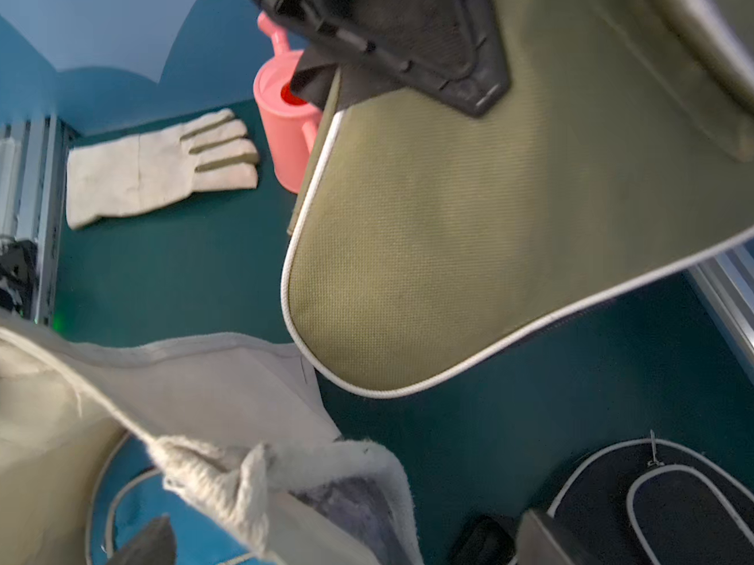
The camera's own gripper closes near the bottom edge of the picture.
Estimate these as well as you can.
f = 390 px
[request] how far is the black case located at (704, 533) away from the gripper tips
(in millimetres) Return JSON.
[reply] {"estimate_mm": 387}
